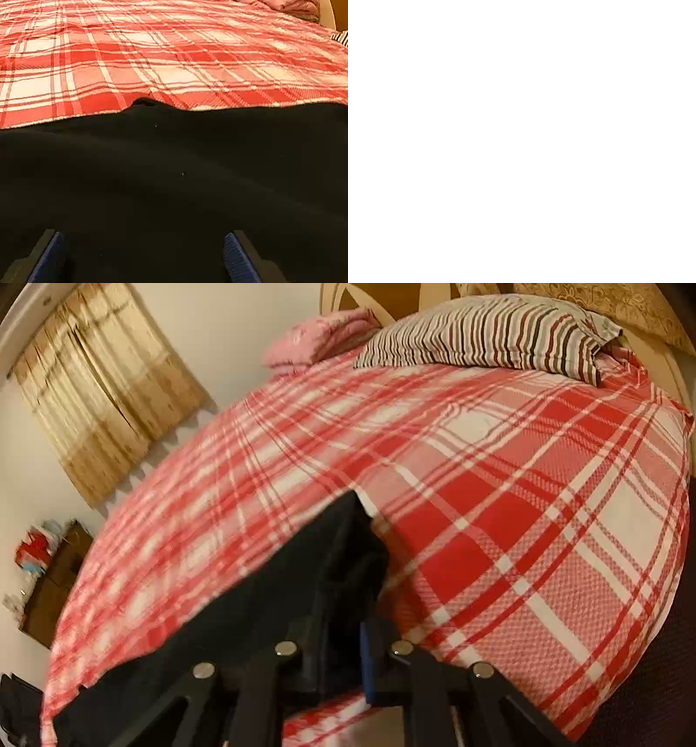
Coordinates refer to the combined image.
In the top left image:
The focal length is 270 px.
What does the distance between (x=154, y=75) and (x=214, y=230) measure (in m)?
0.22

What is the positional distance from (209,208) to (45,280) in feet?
0.28

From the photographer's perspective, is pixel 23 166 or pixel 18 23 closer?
pixel 23 166

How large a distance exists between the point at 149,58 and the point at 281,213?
0.27 m

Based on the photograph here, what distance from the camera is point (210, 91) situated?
29.3 centimetres

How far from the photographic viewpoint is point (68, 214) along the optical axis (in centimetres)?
12.0

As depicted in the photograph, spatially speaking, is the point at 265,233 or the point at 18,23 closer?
the point at 265,233

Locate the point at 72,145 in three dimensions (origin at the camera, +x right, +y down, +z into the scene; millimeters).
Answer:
(-57, 2, 146)

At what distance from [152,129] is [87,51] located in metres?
0.23

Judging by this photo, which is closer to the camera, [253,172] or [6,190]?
[6,190]

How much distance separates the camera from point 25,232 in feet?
0.35

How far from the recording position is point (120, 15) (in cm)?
59.0

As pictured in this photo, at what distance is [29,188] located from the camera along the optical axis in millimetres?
124

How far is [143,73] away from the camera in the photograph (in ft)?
1.01

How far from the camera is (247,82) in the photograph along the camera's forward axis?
1.076ft

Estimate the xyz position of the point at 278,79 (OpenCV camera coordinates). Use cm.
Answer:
(14.7, -8.6, 35.5)

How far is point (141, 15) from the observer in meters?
0.62
